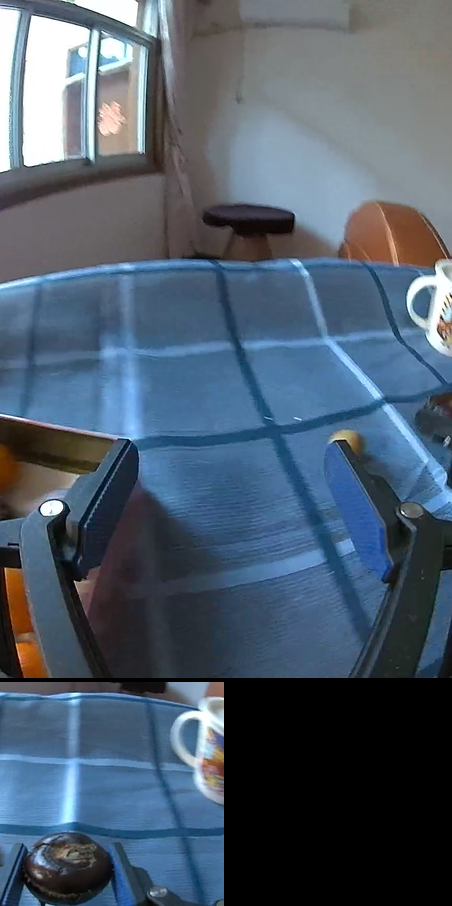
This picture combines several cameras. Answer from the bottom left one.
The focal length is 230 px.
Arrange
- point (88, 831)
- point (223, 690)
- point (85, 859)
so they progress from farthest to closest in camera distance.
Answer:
1. point (223, 690)
2. point (88, 831)
3. point (85, 859)

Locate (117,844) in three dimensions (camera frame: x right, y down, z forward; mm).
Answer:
(3, 26, 118)

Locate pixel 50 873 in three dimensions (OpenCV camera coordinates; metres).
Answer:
(-0.025, 0.034, 0.091)

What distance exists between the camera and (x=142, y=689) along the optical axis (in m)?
1.799

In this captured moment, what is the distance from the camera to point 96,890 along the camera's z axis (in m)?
0.096

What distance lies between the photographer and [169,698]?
2.213m

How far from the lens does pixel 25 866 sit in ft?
0.321

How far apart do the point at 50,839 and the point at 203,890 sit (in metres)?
0.128

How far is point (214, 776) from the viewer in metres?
0.231

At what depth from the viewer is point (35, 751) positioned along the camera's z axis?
262 millimetres

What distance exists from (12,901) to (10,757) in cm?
20.8

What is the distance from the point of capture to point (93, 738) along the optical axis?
10.98 inches

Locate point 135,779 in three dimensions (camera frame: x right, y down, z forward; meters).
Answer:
(0.027, -0.016, 0.256)

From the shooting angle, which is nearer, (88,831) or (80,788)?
(88,831)

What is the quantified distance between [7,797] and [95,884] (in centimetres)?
15.2

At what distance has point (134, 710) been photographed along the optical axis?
0.295 meters

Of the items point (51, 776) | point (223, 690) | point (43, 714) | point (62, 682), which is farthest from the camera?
point (62, 682)

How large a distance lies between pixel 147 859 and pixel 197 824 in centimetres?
7.3

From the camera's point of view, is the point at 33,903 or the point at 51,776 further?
the point at 51,776

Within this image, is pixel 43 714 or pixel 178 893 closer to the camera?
pixel 178 893

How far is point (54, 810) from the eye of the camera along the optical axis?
200 mm

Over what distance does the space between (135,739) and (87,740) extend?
61mm

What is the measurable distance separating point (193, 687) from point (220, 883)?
2.324 metres
